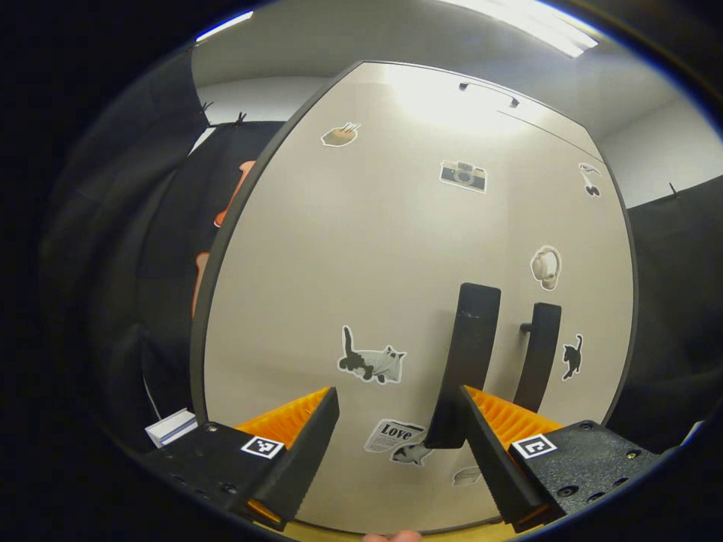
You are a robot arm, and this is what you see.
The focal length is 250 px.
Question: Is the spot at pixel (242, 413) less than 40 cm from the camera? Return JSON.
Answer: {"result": true}

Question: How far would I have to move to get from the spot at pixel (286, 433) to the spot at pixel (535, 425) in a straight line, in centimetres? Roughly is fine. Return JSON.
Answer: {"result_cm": 12}

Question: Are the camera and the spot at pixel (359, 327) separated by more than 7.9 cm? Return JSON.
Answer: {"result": true}

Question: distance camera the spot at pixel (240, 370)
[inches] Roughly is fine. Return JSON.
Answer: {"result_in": 7}

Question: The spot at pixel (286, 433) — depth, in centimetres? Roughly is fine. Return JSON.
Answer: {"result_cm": 9}

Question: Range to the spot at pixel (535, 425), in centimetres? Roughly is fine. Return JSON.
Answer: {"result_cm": 7}

